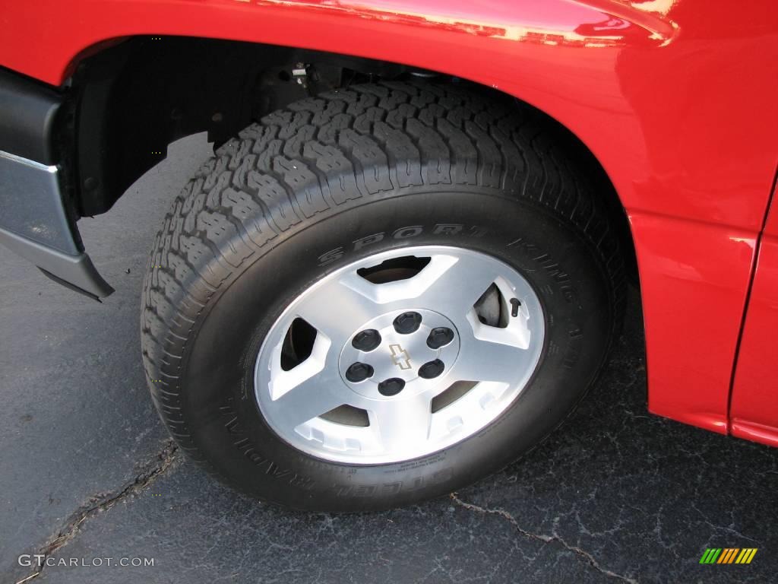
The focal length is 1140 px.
Can you estimate how far the wheel center cap at (400, 353) is from the surface at (366, 393)? Answer: approx. 0.10 m
Can you estimate how far the black tire at (317, 230) is from the surface at (433, 360)? Answer: approx. 0.36 m
Can you estimate how far the surface at (54, 450) is from the silver alloy wheel at (399, 358)? Answer: approx. 0.74 m
Is the camera closer to the surface at (54, 450) than to the black tire? Answer yes or no. Answer: no
Camera-to-wheel center cap range? Answer: approx. 1.83 m
